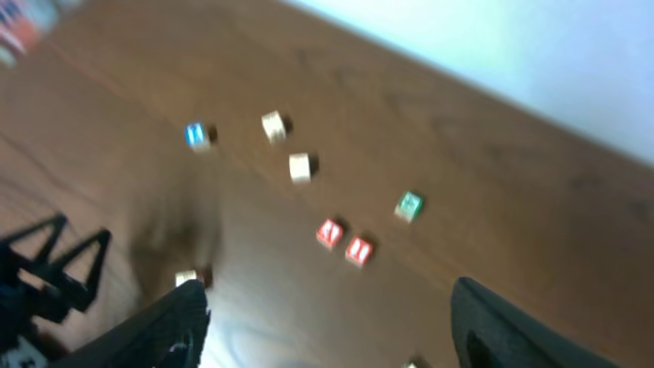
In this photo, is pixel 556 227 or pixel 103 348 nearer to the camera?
pixel 103 348

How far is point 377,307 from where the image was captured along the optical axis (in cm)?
48.9

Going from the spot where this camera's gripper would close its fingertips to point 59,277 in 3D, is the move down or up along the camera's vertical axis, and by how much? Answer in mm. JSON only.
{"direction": "down", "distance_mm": 60}

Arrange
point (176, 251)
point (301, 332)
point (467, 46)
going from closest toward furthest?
point (301, 332), point (176, 251), point (467, 46)

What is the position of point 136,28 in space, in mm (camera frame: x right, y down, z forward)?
(-394, -324, 691)

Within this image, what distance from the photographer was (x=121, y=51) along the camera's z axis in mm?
673

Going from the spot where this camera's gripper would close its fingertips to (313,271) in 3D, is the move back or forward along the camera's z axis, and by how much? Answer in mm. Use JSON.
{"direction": "forward", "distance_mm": 416}

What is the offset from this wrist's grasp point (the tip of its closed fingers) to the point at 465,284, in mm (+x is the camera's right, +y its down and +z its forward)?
(37, -8, -9)

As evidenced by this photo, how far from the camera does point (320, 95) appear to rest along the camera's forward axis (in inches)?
23.99

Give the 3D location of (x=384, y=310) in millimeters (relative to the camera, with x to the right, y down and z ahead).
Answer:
(90, 188, 487)

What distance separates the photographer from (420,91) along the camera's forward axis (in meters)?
0.599

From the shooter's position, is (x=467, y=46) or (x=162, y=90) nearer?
(x=467, y=46)

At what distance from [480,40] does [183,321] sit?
24.31 inches

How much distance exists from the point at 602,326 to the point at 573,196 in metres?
0.190

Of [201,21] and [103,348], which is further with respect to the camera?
[201,21]

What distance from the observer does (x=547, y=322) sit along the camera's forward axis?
0.468 metres

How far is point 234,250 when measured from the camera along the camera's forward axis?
52.9cm

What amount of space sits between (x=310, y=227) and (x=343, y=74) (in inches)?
11.62

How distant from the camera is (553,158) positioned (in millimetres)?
544

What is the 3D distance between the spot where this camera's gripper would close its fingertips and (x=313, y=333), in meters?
0.430

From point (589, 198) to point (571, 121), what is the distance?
0.143m

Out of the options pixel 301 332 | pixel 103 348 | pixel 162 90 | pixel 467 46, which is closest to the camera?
pixel 103 348

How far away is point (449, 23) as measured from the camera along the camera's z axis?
0.557 m

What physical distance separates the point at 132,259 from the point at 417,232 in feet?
1.509

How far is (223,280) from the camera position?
1.688 ft

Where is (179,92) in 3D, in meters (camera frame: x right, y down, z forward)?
(-0.276, -0.171, 0.631)

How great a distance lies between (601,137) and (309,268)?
54.2cm
